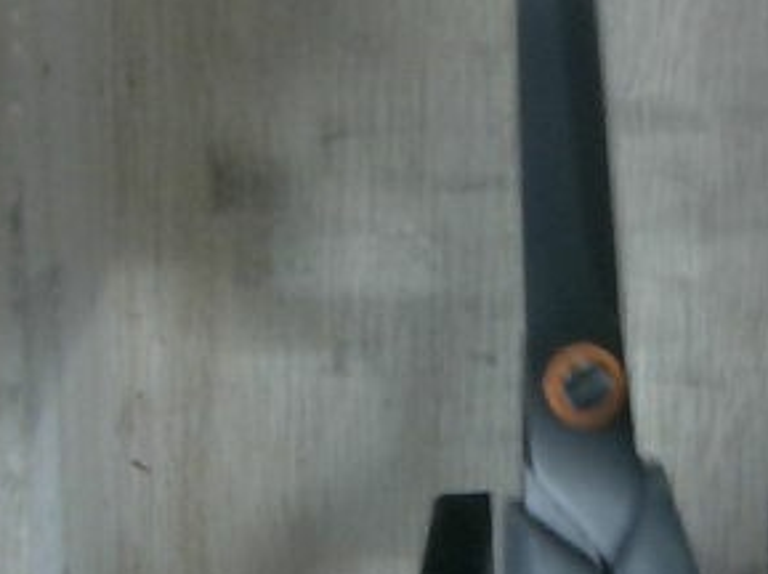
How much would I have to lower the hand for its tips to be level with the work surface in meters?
0.039 metres

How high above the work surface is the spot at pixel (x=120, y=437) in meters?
0.000 metres

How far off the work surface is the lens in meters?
0.191 metres

